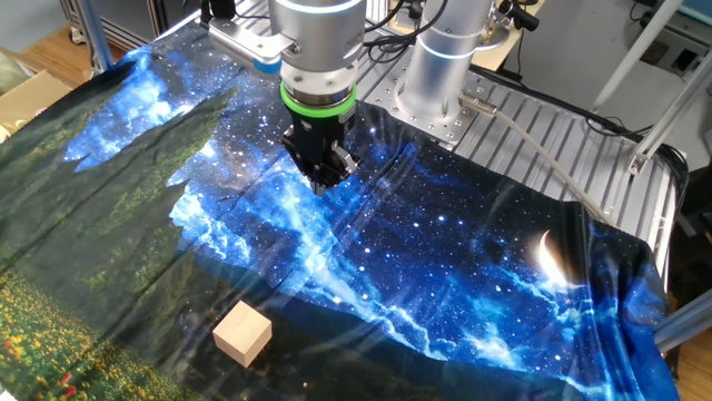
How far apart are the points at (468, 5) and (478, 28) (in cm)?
6.6
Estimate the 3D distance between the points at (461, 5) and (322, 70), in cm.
52.4
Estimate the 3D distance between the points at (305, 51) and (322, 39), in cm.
2.2
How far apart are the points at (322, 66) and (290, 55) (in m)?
0.033
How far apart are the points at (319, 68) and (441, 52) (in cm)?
56.5
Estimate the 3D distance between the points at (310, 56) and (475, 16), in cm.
55.9
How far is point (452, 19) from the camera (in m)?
0.953
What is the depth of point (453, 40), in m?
0.986
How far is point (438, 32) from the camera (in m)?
0.985
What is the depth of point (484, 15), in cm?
96.1
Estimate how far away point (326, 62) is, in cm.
51.0
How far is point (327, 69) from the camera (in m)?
0.517
